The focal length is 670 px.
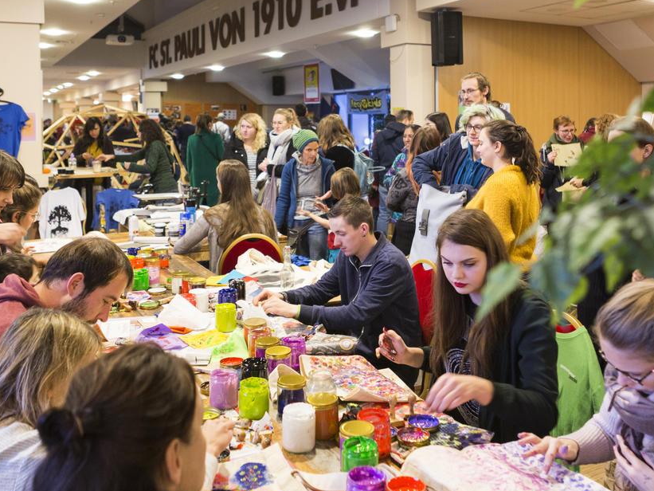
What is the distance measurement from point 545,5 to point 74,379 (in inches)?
319

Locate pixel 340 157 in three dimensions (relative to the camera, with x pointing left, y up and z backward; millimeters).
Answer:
(-119, 776, -5874)

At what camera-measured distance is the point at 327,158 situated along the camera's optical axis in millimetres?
5809

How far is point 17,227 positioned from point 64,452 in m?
1.89

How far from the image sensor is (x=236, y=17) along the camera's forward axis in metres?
12.1

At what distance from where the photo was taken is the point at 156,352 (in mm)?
1154

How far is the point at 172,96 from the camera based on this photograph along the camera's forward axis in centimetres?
1878

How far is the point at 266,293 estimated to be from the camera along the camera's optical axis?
3.02 meters

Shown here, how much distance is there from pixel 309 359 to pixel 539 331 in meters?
0.81

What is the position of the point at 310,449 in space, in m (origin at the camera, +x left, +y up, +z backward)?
(0.04, -0.54, -1.79)

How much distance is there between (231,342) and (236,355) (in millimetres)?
94

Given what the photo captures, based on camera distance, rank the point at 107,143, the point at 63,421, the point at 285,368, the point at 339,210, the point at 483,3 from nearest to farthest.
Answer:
the point at 63,421
the point at 285,368
the point at 339,210
the point at 483,3
the point at 107,143

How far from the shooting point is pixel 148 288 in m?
3.59

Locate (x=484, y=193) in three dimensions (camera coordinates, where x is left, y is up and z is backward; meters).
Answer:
(-0.83, 0.28, -3.51)

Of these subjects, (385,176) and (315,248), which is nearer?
(315,248)

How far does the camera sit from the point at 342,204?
308cm

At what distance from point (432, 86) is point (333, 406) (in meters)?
7.05

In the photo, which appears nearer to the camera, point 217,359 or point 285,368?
point 285,368

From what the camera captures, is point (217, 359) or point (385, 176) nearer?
point (217, 359)

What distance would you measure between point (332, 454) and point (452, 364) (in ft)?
2.31

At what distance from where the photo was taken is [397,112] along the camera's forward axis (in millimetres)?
7371

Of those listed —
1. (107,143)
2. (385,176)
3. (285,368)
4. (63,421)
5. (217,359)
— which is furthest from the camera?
(107,143)

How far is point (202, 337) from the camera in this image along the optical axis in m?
2.73
